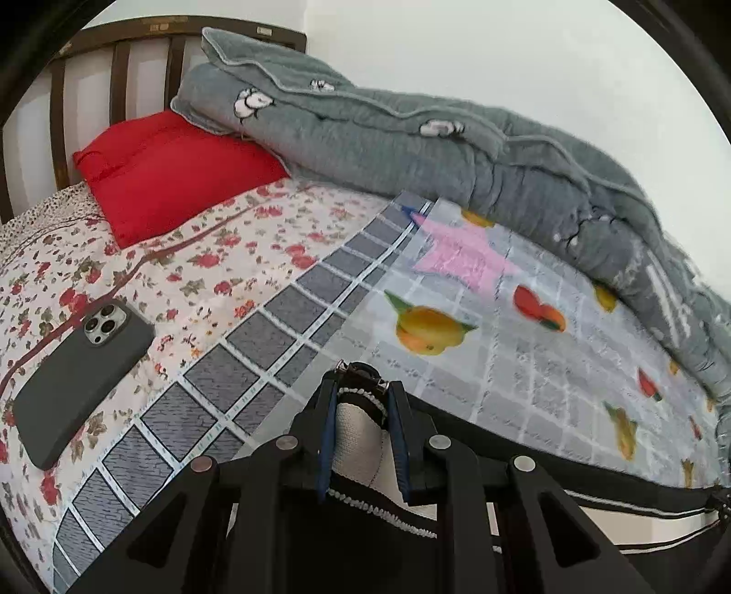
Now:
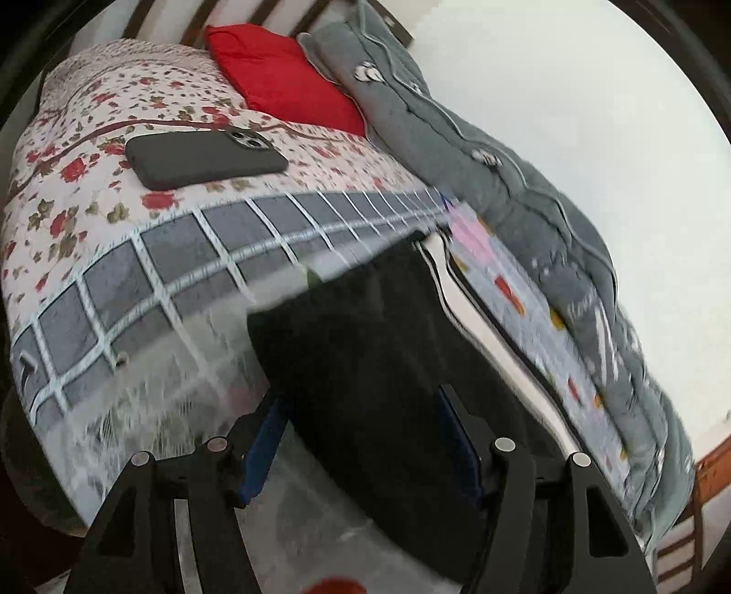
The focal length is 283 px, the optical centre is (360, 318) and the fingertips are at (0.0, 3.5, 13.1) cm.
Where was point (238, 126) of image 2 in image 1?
[99, 296]
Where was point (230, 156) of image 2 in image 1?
[80, 379]
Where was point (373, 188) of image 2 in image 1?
[288, 276]
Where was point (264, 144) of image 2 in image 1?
[123, 314]
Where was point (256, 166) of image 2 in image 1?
[110, 374]
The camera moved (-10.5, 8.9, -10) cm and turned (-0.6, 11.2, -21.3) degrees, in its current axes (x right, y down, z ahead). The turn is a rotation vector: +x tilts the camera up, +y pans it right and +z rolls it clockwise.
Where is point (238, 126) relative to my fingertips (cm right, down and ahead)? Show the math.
Same point in image 1: (99, 296)
Lens distortion: too large to triangulate
Depth ≈ 20.8 cm
Right of the camera ≈ -11.8 cm
Down from the camera ≈ -18.5 cm
Offset = (right, down, depth) − fingertips = (-11.8, -18.5, 20.8) − (0.0, 3.5, 13.1) = (-11.8, -22.0, 7.7) cm
Would the fingertips close on that exact spot? no
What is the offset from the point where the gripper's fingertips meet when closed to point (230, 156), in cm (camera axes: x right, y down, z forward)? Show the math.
Same point in image 1: (80, 379)
Lens distortion: too large to triangulate
Depth ≈ 17.0 cm
Right of the camera ≈ -9.7 cm
Down from the camera ≈ -12.1 cm
Offset = (right, down, depth) − fingertips = (-9.7, -12.1, 17.0) − (0.0, 3.5, 13.1) = (-9.7, -15.6, 3.9) cm
Would the fingertips close on that exact spot? no
